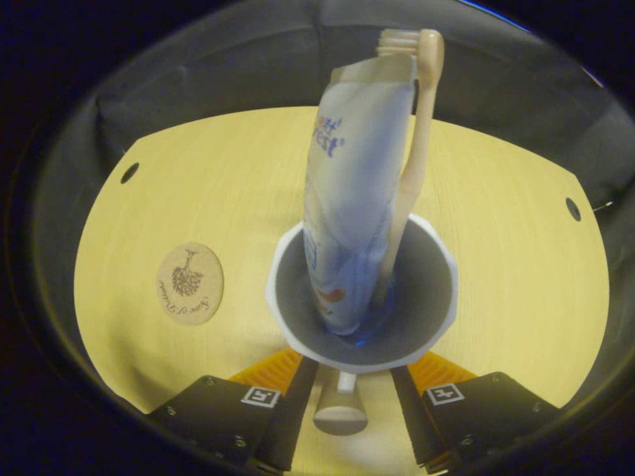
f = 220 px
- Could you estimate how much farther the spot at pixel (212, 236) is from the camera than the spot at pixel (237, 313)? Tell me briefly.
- Approximately 1.4 inches.
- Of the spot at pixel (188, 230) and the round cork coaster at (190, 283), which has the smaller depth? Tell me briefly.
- I'd say the round cork coaster at (190, 283).
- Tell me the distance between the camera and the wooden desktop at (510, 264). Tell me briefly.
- Roughly 6.2 inches.
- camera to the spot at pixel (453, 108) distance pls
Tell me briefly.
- Depth: 10.5 inches.
